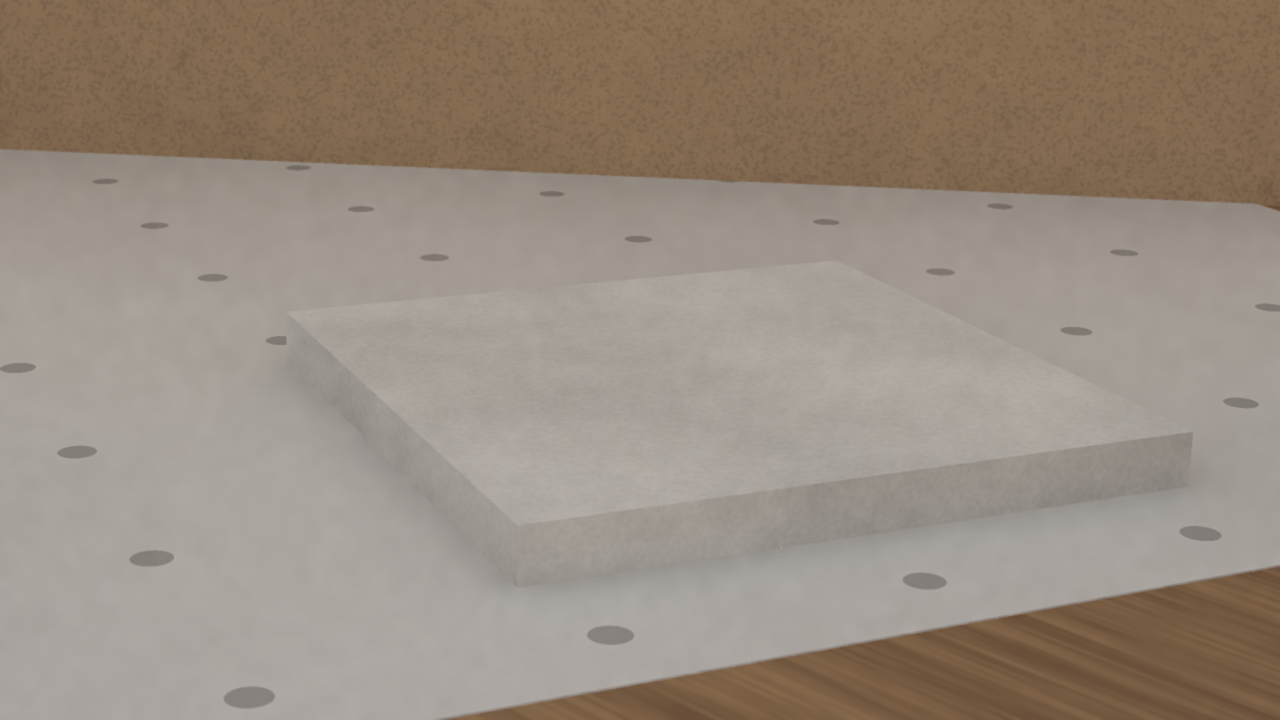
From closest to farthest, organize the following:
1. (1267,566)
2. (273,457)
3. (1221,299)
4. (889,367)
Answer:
(1267,566) → (273,457) → (889,367) → (1221,299)

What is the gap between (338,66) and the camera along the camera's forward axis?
0.476m

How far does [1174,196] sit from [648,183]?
0.110 m

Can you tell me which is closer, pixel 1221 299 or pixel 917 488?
pixel 917 488

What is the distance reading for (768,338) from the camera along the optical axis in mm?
334

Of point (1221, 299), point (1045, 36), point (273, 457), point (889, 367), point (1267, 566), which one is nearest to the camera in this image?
point (1267, 566)

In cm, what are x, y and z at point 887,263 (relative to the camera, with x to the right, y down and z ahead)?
(4.5, -1.8, 41.1)

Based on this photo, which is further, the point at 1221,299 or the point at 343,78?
the point at 343,78

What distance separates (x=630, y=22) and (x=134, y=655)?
10.05 inches

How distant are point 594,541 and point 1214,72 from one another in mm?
246

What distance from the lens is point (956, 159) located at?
0.470 m

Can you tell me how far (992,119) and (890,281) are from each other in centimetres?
8.2

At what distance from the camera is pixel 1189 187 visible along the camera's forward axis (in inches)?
18.40

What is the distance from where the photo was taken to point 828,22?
46.4 centimetres

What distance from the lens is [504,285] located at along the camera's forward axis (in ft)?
1.278

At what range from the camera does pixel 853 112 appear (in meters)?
0.469

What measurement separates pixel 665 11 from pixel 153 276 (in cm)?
13.2

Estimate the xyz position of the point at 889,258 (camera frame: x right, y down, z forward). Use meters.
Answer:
(0.046, -0.019, 0.415)

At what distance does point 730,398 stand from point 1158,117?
0.193 metres

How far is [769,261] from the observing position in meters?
0.410

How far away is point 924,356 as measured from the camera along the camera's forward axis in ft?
1.074

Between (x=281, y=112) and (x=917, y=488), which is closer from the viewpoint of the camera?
(x=917, y=488)

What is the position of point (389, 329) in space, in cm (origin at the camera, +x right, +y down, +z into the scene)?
(-3.7, -0.5, 33.4)
